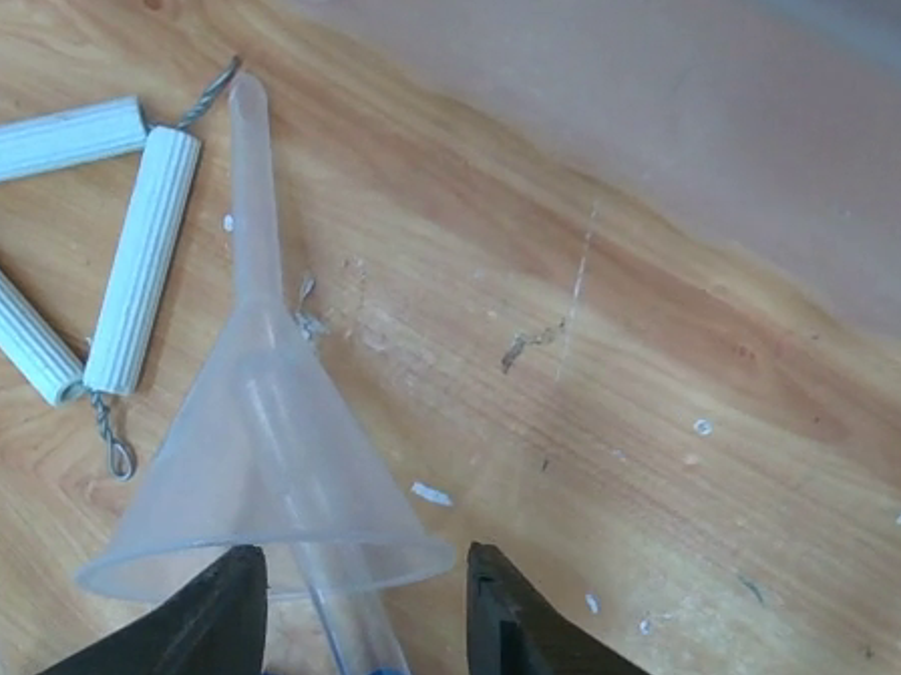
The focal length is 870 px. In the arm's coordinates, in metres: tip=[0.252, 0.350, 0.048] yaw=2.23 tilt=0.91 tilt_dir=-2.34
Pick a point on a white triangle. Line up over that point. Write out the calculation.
White triangle: pixel (37, 230)
Going straight down, the gripper lands at: (386, 556)
Gap right in the image ≈ -0.078 m
Gap up in the image ≈ 0.069 m
Image right, in the arm's axes = (cos(yaw), sin(yaw)) = (cos(2.23), sin(2.23)) = (-0.612, 0.790)
Image up, in the arm's axes = (-sin(yaw), cos(yaw)) = (-0.790, -0.612)
Move = gap right · image right + gap up · image up = -0.078 · (-0.612, 0.790) + 0.069 · (-0.790, -0.612) = (-0.007, -0.104) m
Goal = tip + move = (0.252, 0.350) + (-0.007, -0.104) = (0.245, 0.246) m
Distance to move = √((-0.007)² + (-0.104)²) = 0.104 m
Lined up to begin with (within 0.02 m)? 0.104 ≥ 0.02, so no
